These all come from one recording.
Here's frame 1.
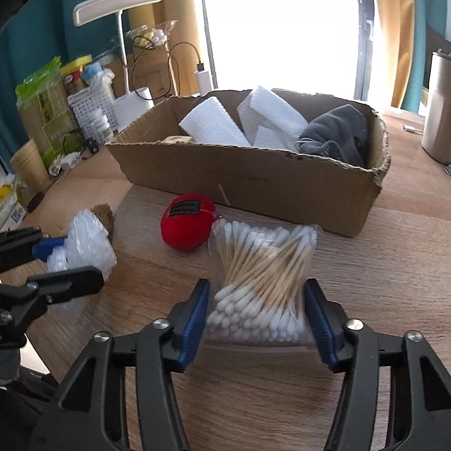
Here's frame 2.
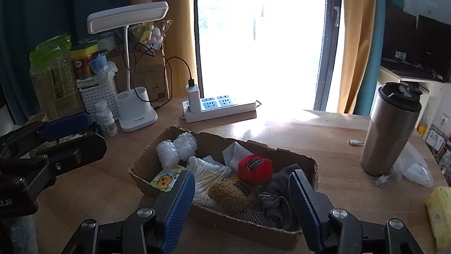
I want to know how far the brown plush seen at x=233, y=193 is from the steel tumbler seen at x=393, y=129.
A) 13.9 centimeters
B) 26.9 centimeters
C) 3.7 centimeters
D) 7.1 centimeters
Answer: B
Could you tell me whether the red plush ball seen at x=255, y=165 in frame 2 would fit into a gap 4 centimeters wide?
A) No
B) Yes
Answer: A
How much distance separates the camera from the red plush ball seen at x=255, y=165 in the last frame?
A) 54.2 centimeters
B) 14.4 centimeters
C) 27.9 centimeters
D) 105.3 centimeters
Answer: C
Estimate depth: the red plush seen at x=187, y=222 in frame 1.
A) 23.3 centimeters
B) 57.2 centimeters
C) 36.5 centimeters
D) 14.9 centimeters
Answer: D
